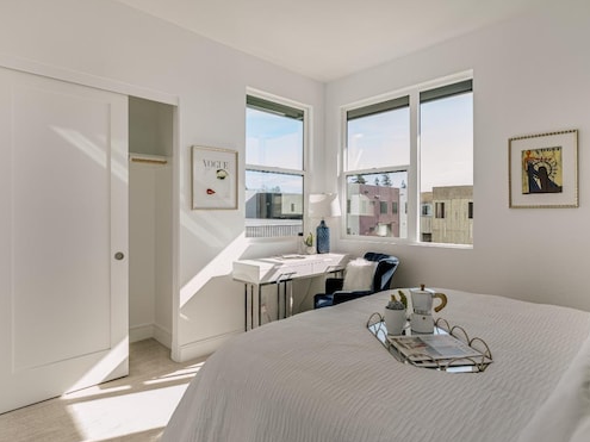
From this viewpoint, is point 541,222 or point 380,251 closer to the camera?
point 541,222

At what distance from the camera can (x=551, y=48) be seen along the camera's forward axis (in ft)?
8.37

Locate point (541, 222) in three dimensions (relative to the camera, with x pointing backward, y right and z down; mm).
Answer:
(-2642, 1949, 10)

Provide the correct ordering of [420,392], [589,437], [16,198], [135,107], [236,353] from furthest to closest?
[135,107], [16,198], [236,353], [420,392], [589,437]

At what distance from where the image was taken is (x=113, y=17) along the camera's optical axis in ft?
9.31

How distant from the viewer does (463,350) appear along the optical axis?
1301 millimetres

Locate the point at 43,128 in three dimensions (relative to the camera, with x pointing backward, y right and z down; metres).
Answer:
(-2.61, -1.76, -0.66)

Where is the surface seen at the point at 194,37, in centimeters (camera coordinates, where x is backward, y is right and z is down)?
(-328, -91, -169)

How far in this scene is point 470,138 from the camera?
10.3 ft

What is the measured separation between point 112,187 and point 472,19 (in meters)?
3.26

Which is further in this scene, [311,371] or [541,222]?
[541,222]

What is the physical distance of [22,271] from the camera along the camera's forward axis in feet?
8.35

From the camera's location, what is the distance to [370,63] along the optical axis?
148 inches

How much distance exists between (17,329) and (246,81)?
2.79 m

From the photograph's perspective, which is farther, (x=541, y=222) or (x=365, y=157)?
(x=365, y=157)

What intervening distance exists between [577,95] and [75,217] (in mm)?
3824

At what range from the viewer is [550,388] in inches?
39.2

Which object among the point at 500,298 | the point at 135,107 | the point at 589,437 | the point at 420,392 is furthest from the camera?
the point at 135,107

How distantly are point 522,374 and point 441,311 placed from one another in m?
0.78

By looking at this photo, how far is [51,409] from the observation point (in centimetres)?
251

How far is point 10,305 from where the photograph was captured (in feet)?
8.21

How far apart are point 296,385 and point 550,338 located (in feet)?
3.60

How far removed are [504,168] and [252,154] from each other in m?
2.46
